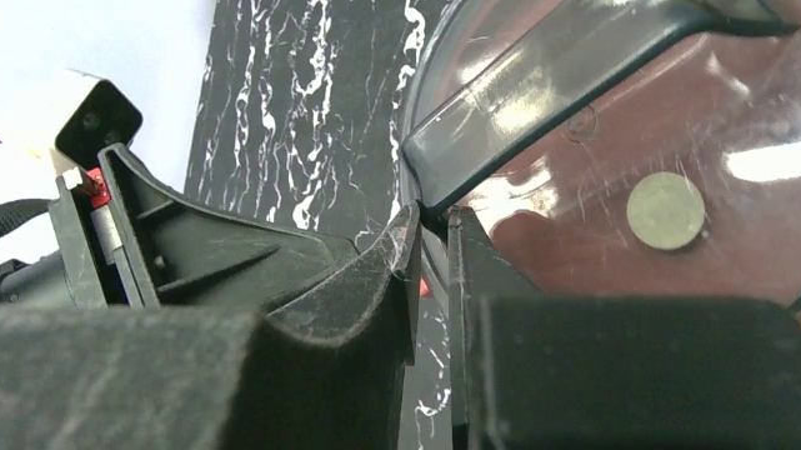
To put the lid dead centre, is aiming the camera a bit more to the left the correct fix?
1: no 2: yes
1
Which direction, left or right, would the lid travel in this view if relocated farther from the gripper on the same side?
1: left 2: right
2
